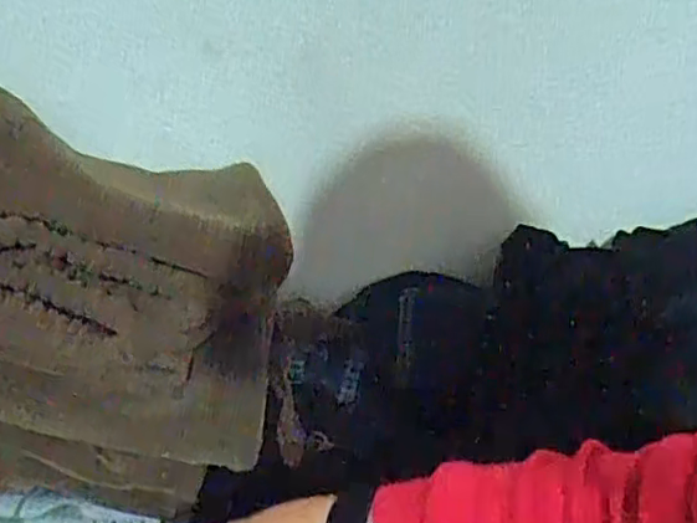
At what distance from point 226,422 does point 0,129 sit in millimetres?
256

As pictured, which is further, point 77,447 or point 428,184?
point 428,184

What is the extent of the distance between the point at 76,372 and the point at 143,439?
0.067m

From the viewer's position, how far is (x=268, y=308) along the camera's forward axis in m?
0.555

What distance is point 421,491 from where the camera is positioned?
40.3cm

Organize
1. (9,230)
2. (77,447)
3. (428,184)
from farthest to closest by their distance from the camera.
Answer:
(428,184) > (77,447) > (9,230)

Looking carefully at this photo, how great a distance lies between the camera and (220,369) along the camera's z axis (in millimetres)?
548

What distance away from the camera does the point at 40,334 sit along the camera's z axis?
51.3 centimetres

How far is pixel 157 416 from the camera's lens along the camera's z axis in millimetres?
542

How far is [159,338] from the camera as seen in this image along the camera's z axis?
52.9cm

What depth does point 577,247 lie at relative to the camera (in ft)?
2.605

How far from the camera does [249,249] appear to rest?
554 millimetres

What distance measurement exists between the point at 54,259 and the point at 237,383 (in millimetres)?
152

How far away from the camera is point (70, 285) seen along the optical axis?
50.8 centimetres

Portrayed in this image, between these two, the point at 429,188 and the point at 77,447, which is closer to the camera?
the point at 77,447

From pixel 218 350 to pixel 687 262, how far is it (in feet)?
1.643

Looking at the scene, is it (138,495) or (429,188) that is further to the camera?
(429,188)

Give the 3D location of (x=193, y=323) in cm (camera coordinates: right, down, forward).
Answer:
(-10.6, 4.2, 53.2)

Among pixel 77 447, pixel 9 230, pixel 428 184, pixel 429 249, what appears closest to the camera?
pixel 9 230

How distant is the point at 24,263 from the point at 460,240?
19.78 inches

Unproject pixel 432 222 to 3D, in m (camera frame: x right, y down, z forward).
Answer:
(0.090, -0.041, 0.853)

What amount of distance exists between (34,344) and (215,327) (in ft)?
0.397

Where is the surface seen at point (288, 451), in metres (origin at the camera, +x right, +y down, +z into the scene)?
(-0.043, 0.138, 0.574)
